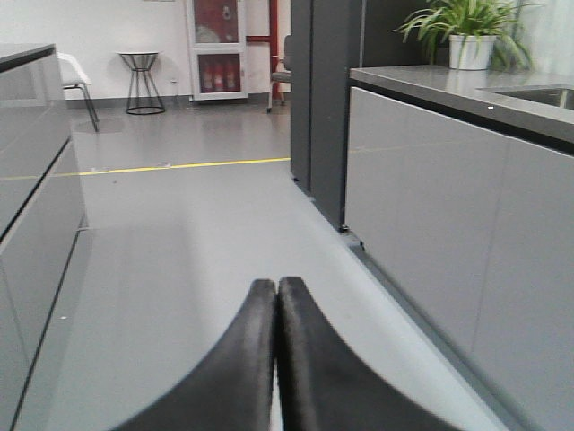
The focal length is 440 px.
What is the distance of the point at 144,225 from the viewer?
2.349 metres

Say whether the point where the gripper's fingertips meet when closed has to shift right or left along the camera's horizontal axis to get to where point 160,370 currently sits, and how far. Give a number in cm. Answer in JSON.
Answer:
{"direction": "left", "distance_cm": 34.5}

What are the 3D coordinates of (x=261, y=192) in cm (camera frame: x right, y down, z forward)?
(-7.9, -3.2, 281.1)

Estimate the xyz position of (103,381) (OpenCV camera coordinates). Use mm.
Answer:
(-498, 538, 1314)

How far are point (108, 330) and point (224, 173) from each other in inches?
69.18

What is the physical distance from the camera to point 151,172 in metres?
3.187

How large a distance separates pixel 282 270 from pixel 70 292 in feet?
2.804

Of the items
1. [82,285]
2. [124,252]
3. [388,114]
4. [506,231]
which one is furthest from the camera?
[124,252]

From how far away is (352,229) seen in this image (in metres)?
2.082

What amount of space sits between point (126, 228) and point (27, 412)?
3.904ft

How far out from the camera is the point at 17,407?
1.204 meters

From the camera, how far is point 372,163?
5.913ft

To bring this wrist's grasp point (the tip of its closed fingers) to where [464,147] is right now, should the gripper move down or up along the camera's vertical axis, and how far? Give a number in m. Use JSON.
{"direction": "up", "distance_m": 0.170}

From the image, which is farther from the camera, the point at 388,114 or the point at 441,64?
the point at 441,64

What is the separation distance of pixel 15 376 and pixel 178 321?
560mm

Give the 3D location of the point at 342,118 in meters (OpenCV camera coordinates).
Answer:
(0.317, -0.365, 2.053)

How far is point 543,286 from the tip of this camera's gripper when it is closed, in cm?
110.8

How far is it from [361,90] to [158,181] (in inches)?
66.40

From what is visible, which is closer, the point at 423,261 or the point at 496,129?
the point at 496,129

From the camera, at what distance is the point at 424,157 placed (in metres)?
1.431

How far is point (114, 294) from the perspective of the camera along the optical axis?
1747mm

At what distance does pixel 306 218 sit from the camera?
8.012 feet

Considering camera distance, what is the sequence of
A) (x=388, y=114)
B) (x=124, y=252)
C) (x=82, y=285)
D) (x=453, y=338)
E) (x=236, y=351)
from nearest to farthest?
(x=236, y=351) → (x=453, y=338) → (x=388, y=114) → (x=82, y=285) → (x=124, y=252)

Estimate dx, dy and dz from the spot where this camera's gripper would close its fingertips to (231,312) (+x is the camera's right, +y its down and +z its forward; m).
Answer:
(-0.155, 0.392, 1.519)

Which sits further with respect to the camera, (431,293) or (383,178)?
(383,178)

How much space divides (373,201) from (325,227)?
0.535m

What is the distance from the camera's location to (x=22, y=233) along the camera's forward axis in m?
1.290
